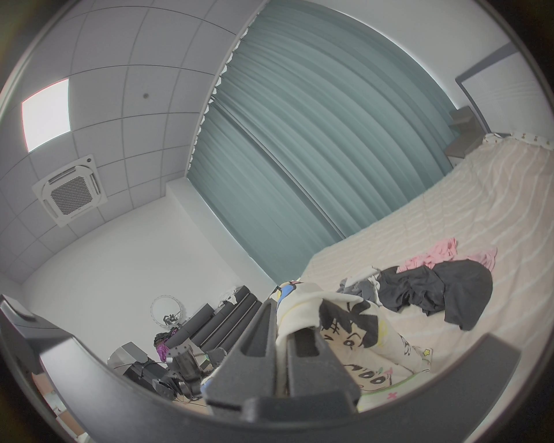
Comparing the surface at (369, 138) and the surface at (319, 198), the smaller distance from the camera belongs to the surface at (369, 138).
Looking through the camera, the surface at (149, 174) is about 1.95 m away.
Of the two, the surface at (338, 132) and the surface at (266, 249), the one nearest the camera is the surface at (338, 132).
